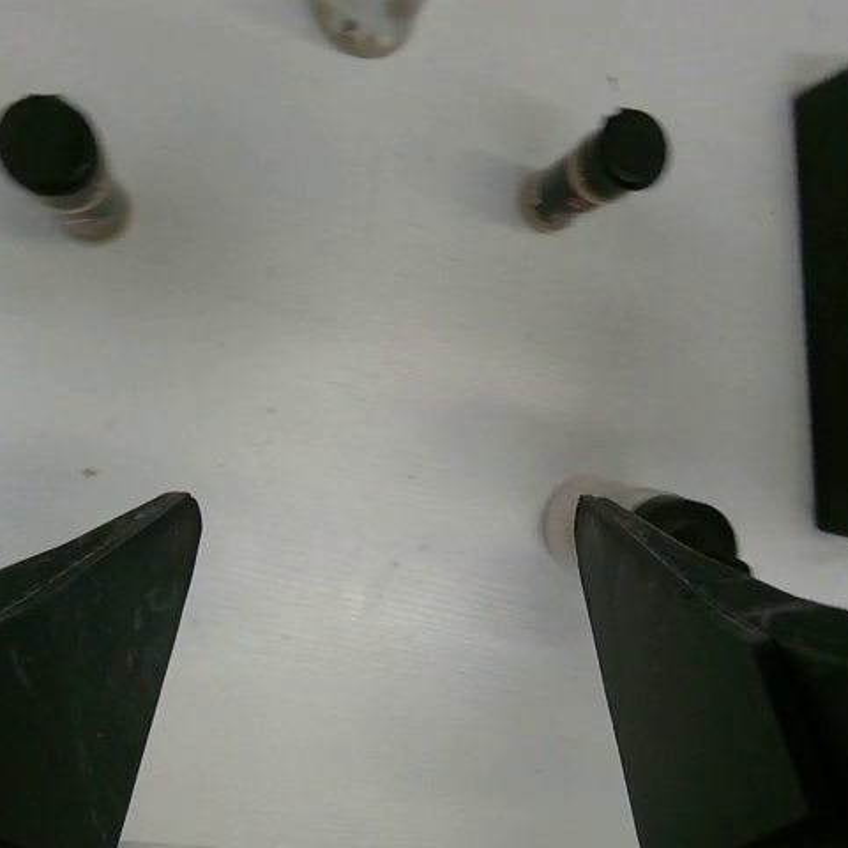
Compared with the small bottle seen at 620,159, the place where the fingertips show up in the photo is lower.
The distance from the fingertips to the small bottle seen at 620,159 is 27.2 cm.
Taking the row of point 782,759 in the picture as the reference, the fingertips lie above it.
